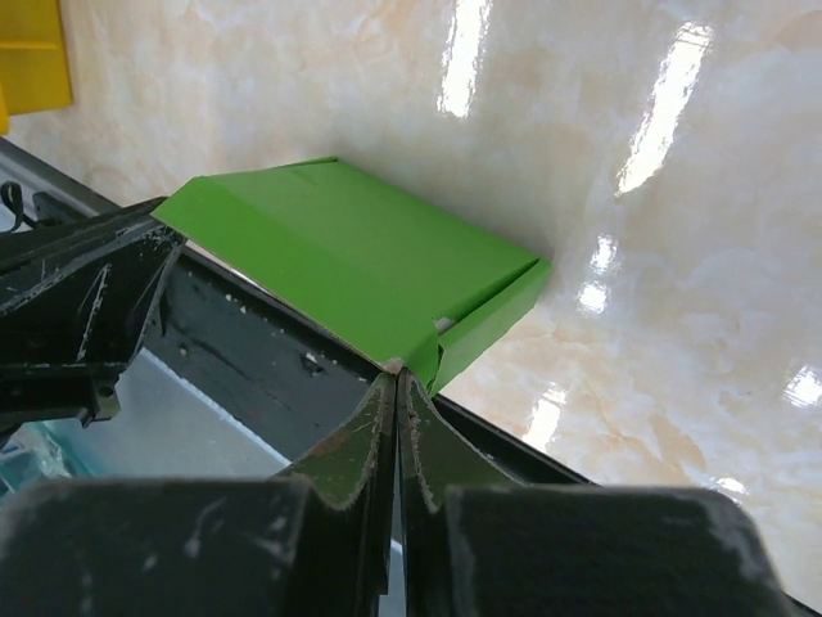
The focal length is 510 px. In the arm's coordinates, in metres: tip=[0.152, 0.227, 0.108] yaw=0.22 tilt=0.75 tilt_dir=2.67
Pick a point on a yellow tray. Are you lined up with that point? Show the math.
Yellow tray: at (35, 84)
Spot straight below the gripper: (426, 360)
Gap right in the picture ≈ -0.372 m
Gap up in the picture ≈ 0.078 m
Picture right, in the arm's axes = (cos(yaw), sin(yaw)) = (cos(0.22), sin(0.22)) = (0.976, 0.218)
Picture up, in the arm's axes = (-sin(yaw), cos(yaw)) = (-0.218, 0.976)
Move = gap right × picture right + gap up × picture up = -0.372 × (0.976, 0.218) + 0.078 × (-0.218, 0.976) = (-0.380, -0.005) m
Target = tip + move = (0.152, 0.227) + (-0.380, -0.005) = (-0.228, 0.222) m
Distance to move = √((-0.380)² + (-0.005)²) = 0.380 m
Lined up (within 0.02 m)? 0.380 ≥ 0.02, so no
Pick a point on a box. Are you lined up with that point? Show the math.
Box: at (409, 283)
Spot straight below the gripper: (426, 360)
Gap right in the picture ≈ -0.014 m
Gap up in the picture ≈ 0.020 m
Picture right, in the arm's axes = (cos(yaw), sin(yaw)) = (cos(0.22), sin(0.22)) = (0.976, 0.218)
Picture up, in the arm's axes = (-sin(yaw), cos(yaw)) = (-0.218, 0.976)
Move = gap right × picture right + gap up × picture up = -0.014 × (0.976, 0.218) + 0.020 × (-0.218, 0.976) = (-0.018, 0.016) m
Target = tip + move = (0.152, 0.227) + (-0.018, 0.016) = (0.134, 0.243) m
Distance to move = √((-0.018)² + 0.016²) = 0.024 m
Lined up (within 0.02 m)? 0.024 ≥ 0.02, so no
